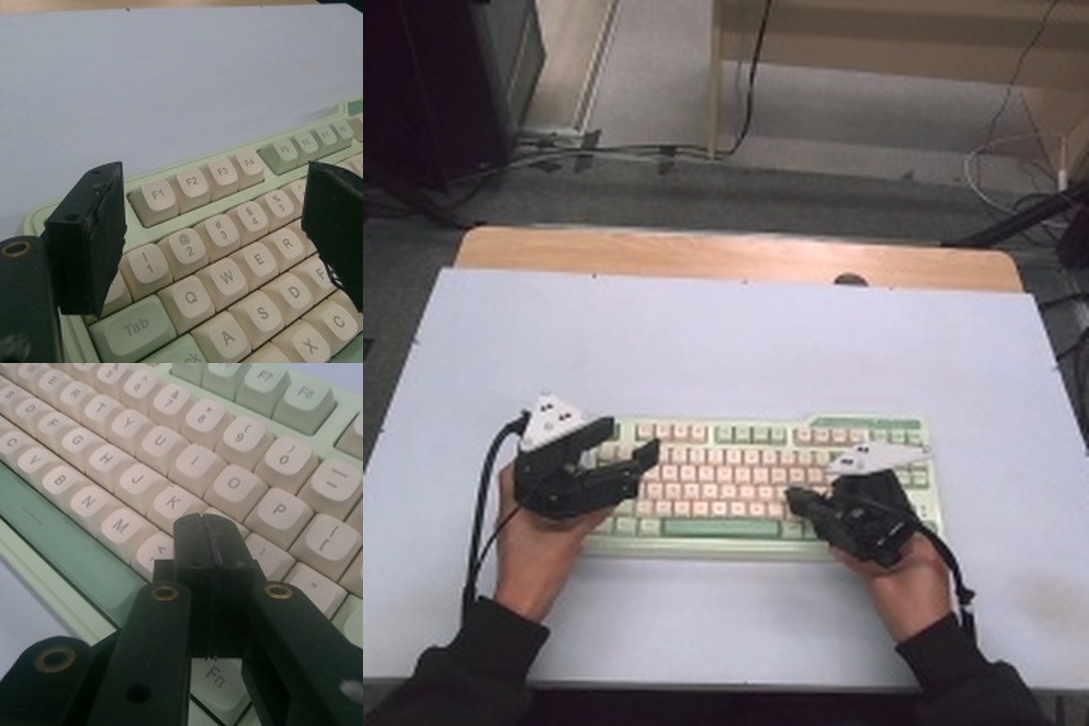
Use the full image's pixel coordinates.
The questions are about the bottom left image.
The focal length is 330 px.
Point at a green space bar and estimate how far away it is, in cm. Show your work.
Position in the image: (35, 517)
Endpoints: (33, 547), (62, 513)
Apparent size = sqrt((62 - 33)^2 + (547 - 513)^2) = 45 px
True size: about 1.7 cm
Distance = focal length * true size / apparent size = 330 * 1.7 / 45 = 12.5 cm
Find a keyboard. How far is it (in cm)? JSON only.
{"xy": [282, 507], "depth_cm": 11.3}
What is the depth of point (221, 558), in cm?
8.0
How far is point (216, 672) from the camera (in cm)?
9.0
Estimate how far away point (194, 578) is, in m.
0.078
